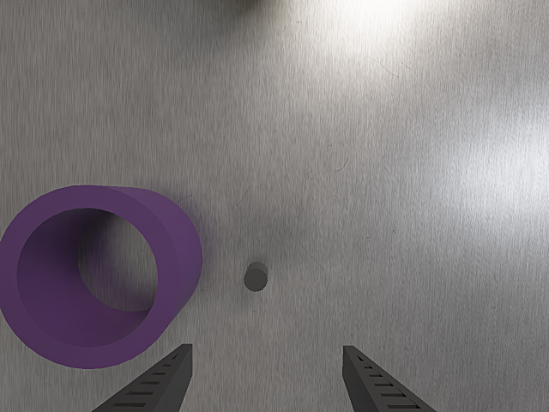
Question: Sideways move to line up with the roll of tape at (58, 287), please. Round it. Reply in plain English.
Answer: 13cm left, more or less.

Question: The surface at (486, 65): how far above or below the gripper axis, as the wrist camera sees it? Round it. Reply in plain English.
Answer: 15cm up in the wrist view.

Question: Is the fingertip distance to the cap shorter than 20cm?
Answer: yes

Question: Need to know: does aligning with the surface at (486, 65) require a leftward move of the jaws?
Answer: no

Question: Give the along-axis distance from the fingertip plane to the roll of tape. Round it. Reply in plain English.
Answer: 8cm or so.

Question: How far away along the pointing direction is the surface at (486, 65) from the gripper fingertips? Round it. Reply in plain English.
Answer: Still 10cm.

Question: What tool-frame translation puts the tip on the surface at (276, 205)? Round it. Reply in plain English.
Answer: 1cm right, 5cm up and 10cm forward, gripper frame.

Question: What two moves in the plane at right angles to the fingers would put the TCP in line with the surface at (288, 21)? Round it. Reply in plain English.
Answer: 1cm right and 18cm up, roughly.

